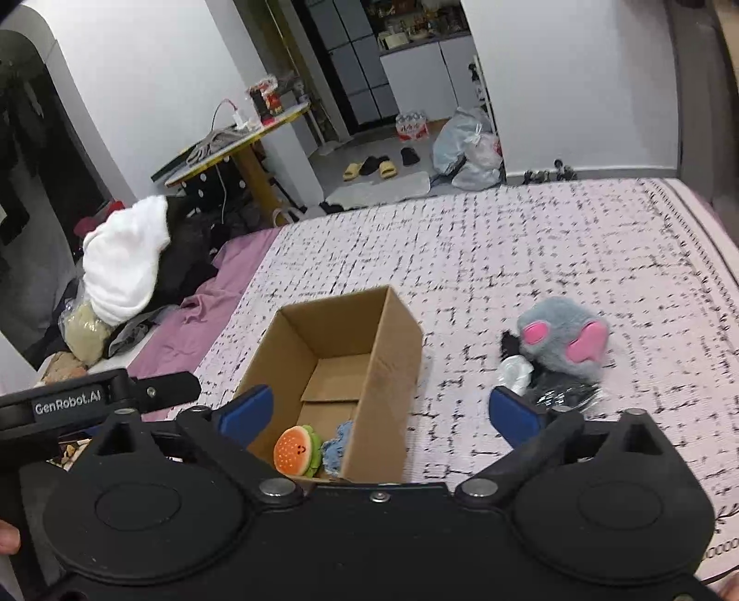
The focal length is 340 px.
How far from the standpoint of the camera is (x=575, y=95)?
3.508ft

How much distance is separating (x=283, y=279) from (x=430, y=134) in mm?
2215

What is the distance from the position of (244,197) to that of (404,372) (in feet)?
4.67

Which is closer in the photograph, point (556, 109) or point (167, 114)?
point (556, 109)

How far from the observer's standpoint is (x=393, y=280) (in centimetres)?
52.2

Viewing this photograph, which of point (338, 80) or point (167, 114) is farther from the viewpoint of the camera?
point (338, 80)

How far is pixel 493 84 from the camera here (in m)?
1.17

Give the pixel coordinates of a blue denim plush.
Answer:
(337, 451)

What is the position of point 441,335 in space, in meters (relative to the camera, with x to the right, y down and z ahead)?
(0.074, 0.037, 0.409)

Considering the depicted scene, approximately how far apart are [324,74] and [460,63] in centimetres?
139.5

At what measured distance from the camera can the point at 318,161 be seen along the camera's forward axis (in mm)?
2823

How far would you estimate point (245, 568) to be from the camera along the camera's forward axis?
0.04m

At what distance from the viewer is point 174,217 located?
2.370 feet

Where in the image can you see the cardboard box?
(369, 365)

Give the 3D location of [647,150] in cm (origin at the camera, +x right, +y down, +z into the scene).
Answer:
(121.1, -69.6, 108.7)

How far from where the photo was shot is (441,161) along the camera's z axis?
1660mm

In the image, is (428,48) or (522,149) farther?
(428,48)

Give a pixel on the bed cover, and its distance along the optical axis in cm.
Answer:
(531, 259), 44.6 cm

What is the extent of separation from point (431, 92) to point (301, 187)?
1.33 meters

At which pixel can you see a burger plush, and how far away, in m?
(296, 450), 0.304 m

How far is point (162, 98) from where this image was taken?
4.260 ft
